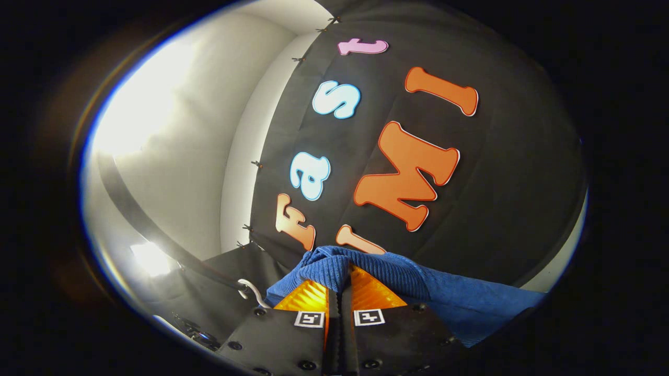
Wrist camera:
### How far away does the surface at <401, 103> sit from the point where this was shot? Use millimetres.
518 mm

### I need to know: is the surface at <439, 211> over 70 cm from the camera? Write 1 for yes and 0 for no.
0

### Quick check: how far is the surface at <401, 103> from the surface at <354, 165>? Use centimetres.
34.8 cm

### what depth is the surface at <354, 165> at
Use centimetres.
66.4 cm

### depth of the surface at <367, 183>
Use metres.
0.647 m

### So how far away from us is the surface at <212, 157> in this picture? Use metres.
1.160 m

